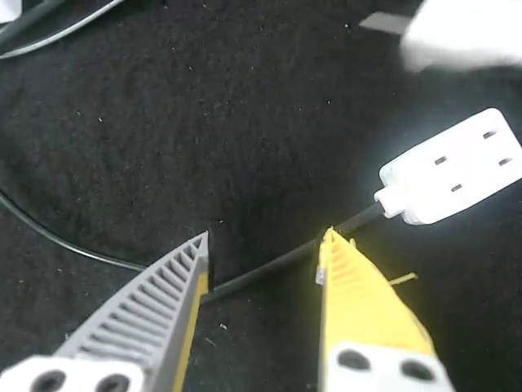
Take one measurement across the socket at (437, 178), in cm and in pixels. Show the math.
True span ≈ 5.6 cm
Opposite edges: (384, 207), (515, 137)
Span in the image = √((515 − 384)² + (207 − 137)²) = 149 px
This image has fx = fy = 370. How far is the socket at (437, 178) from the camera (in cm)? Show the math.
Distance = focal length × true span / span in the image = 370 × 5.6 / 149 = 13.9 cm
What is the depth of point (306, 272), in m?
0.151
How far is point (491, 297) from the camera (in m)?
0.149
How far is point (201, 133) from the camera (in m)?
0.160
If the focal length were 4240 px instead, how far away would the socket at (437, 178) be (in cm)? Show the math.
Distance = focal length × true span / span in the image = 4240 × 5.6 / 149 = 159.4 cm
